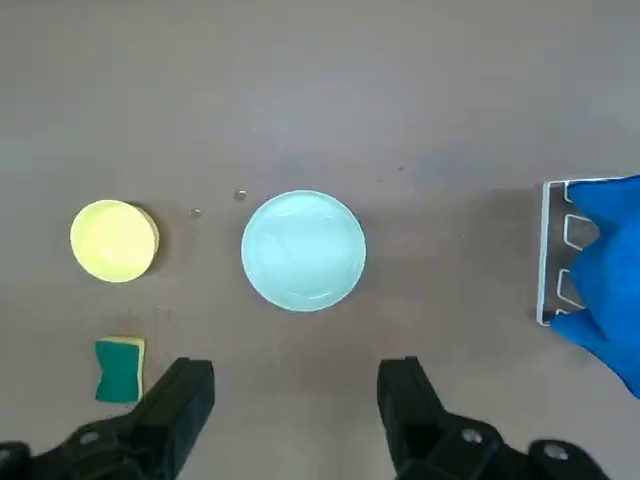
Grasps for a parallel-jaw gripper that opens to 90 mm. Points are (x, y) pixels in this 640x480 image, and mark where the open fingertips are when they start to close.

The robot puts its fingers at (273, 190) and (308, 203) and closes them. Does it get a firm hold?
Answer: No

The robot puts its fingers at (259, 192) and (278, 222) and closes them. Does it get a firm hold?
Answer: Yes

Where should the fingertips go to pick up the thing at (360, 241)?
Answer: [[282, 309], [290, 288]]

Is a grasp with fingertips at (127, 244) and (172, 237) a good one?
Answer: Yes

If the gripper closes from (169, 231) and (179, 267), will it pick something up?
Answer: No

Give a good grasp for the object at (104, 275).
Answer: [[127, 246], [142, 280]]

